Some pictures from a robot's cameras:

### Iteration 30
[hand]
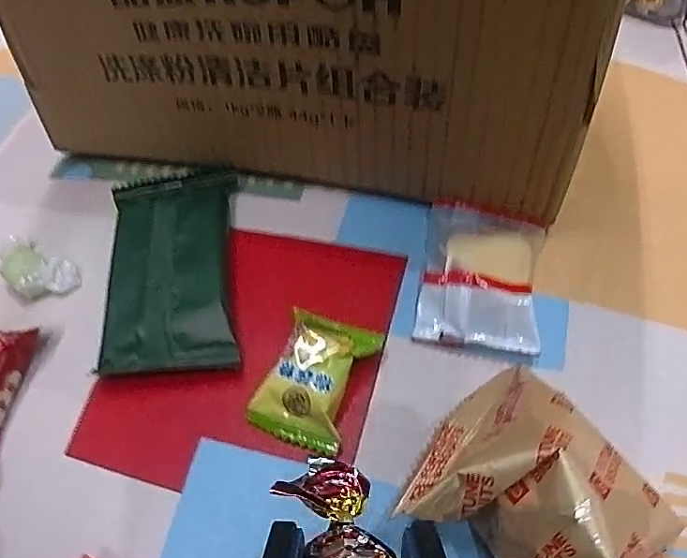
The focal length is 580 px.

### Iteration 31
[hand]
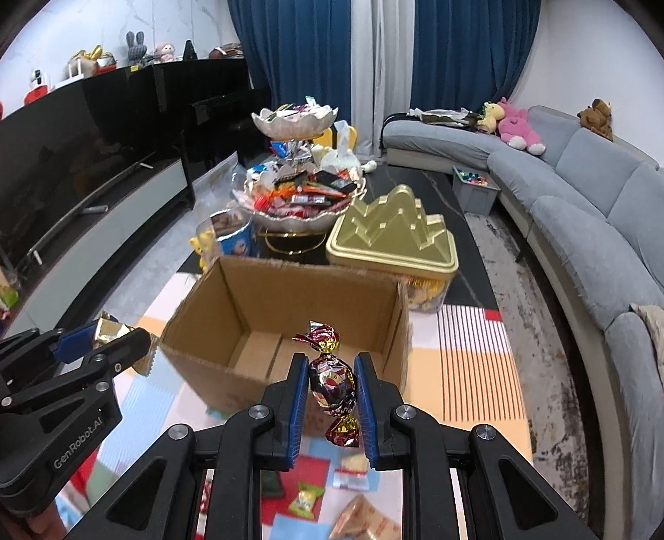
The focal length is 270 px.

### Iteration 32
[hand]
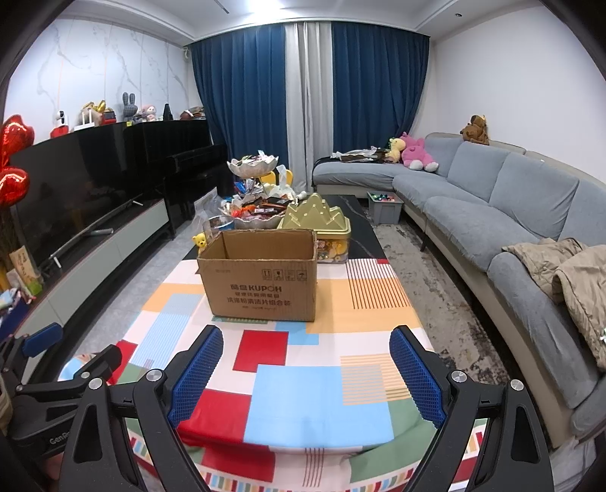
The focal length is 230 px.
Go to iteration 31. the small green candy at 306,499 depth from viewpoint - 22.1 cm.
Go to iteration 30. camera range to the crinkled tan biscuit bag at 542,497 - 12.5 cm.
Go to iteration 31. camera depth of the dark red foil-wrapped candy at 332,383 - 10.5 cm.
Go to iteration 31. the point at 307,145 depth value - 94.9 cm.
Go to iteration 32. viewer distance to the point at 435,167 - 202.0 cm.
